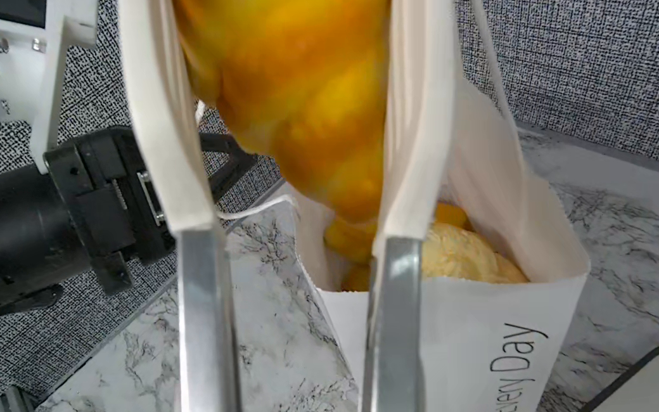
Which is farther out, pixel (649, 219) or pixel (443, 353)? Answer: Pixel (649, 219).
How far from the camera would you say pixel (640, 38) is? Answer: Approximately 496 mm.
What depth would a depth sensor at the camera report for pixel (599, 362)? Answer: Approximately 398 mm.
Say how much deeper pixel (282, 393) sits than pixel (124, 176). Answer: Approximately 266 mm.
